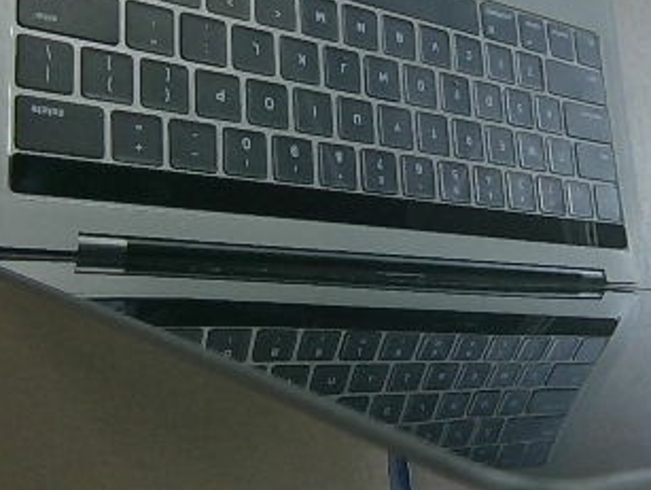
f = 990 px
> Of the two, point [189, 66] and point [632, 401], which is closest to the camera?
point [632, 401]
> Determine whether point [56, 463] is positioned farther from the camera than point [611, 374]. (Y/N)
Y.
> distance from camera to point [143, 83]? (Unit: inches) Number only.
12.1
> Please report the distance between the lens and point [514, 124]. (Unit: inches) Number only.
16.2
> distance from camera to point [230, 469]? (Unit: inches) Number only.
12.3
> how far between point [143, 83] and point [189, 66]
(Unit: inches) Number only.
0.8
